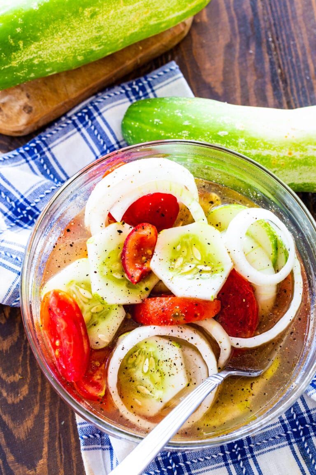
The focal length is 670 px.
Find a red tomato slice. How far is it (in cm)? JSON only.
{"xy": [65, 334], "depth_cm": 38.2}
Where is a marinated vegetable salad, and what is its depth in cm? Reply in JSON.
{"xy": [171, 296], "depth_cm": 38.2}
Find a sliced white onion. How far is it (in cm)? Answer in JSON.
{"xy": [128, 183], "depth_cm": 39.6}
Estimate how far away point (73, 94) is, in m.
0.509
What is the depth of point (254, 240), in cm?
40.5
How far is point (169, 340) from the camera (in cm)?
39.2
